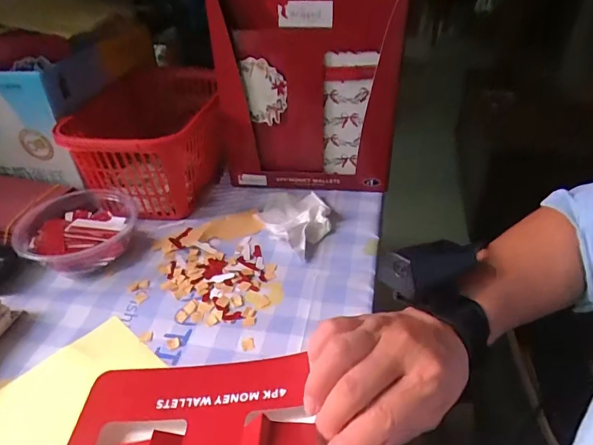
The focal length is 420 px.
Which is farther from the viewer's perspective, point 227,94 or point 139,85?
point 139,85

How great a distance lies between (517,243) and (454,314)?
0.113 m

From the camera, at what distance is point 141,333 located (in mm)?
365

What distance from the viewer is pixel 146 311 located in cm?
38.2

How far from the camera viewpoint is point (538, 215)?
1.268ft

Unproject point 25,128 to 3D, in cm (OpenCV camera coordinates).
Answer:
(-30.6, -10.6, 47.8)

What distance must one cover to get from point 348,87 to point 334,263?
7.26 inches

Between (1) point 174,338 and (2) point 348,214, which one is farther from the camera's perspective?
(2) point 348,214

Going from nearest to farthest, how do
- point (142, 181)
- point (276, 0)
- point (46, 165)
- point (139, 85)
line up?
point (276, 0) → point (142, 181) → point (46, 165) → point (139, 85)

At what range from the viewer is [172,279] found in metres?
0.414

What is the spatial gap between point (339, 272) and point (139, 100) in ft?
1.340

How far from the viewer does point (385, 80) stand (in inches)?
18.79

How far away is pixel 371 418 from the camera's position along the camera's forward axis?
0.240 meters

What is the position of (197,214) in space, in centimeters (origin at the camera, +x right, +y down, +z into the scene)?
(-11.6, -1.0, 50.0)

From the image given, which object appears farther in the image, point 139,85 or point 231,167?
point 139,85

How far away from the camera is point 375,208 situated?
0.512 meters

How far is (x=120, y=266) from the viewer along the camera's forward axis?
42.5cm

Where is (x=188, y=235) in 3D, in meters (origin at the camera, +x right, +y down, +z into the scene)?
(-0.117, 0.014, 0.460)

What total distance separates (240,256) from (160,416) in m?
0.184

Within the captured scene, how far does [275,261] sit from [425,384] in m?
0.222

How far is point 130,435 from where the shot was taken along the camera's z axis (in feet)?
0.915

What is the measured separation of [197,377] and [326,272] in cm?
16.2

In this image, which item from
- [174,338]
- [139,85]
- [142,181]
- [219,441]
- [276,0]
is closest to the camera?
[219,441]
